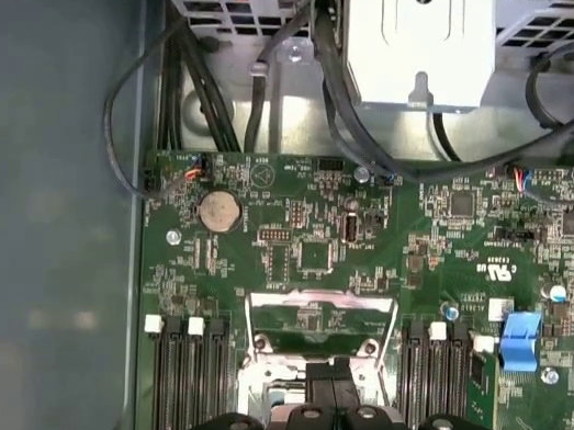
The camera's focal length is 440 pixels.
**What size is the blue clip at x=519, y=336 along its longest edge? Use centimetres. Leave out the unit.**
3.0

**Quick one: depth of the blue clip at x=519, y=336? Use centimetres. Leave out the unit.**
21.8

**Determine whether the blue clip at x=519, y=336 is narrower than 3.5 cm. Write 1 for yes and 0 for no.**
1

